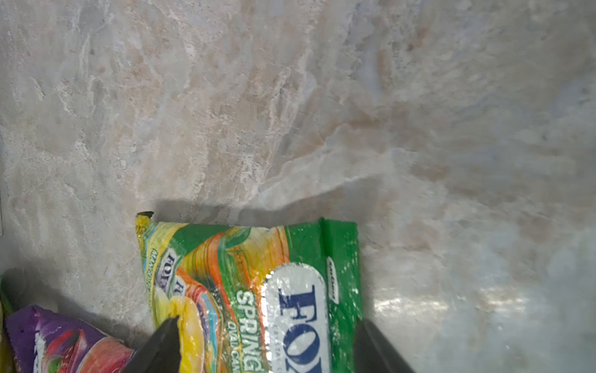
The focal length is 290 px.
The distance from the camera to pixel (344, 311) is 16 centimeters.
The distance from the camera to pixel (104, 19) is 21 centimeters.
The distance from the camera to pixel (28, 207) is 27 centimeters.
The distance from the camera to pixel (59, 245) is 26 centimeters.
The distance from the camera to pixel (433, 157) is 15 centimeters.
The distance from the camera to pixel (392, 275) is 17 centimeters.
